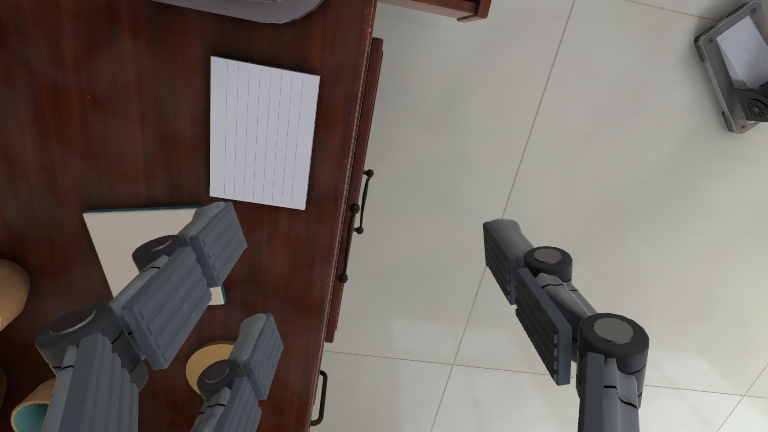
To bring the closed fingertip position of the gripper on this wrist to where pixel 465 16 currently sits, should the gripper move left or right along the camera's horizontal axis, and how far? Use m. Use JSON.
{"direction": "right", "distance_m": 0.106}

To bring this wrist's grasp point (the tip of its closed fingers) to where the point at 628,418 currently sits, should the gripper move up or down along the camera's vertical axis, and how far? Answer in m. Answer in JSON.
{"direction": "down", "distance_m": 0.017}

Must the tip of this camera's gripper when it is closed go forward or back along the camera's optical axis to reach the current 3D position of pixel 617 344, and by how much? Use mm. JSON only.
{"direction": "back", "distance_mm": 62}

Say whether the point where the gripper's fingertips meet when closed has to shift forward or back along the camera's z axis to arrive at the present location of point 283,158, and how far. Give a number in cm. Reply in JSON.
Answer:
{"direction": "forward", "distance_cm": 15.0}

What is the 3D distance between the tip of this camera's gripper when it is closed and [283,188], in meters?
0.182

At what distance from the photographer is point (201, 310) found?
11.8 cm

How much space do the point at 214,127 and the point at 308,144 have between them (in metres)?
0.070

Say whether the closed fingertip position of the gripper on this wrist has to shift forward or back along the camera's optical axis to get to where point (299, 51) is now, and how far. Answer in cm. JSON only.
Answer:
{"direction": "forward", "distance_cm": 12.6}

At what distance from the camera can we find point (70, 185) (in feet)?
1.016

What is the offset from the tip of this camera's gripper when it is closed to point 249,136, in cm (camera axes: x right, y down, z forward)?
(-9.6, -8.5, 14.2)

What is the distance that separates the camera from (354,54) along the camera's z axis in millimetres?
281

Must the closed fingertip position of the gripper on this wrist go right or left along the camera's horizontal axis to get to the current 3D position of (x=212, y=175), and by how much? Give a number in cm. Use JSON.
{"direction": "left", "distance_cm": 12.9}

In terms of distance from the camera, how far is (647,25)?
653mm

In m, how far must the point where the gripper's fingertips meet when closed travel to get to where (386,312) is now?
0.740

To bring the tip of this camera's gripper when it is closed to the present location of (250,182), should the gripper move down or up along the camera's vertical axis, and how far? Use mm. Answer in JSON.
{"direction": "up", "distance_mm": 51}

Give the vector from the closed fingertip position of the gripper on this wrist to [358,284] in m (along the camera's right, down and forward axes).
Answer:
(-0.049, 0.122, 0.681)

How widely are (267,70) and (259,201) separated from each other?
10.1cm

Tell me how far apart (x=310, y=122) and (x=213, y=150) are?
7.7 centimetres

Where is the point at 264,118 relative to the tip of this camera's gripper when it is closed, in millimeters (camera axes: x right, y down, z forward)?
(-83, -97, 137)

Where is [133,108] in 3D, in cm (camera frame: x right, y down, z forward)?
(-18.5, -7.9, 28.8)
